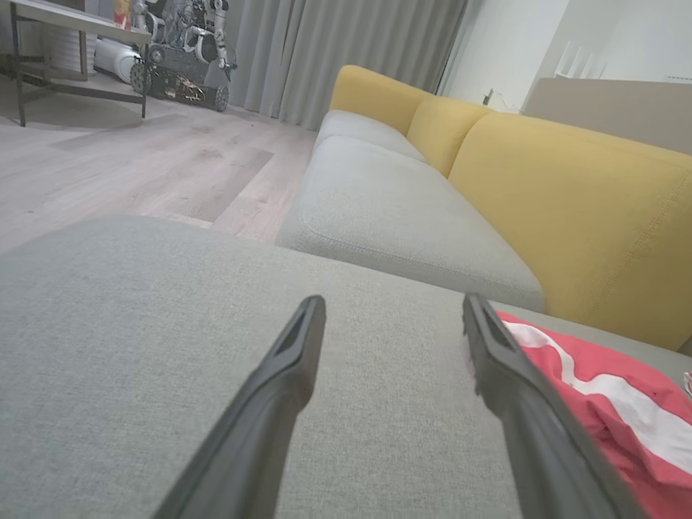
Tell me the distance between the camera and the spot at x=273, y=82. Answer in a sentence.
The spot at x=273, y=82 sits about 3491 mm away.
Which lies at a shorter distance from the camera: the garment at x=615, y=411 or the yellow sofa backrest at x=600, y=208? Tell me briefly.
Looks like the garment.
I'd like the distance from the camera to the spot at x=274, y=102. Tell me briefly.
Somewhere near 3565 mm.
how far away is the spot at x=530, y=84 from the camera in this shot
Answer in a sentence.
It's about 1690 mm away.
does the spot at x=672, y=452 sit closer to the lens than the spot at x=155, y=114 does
yes
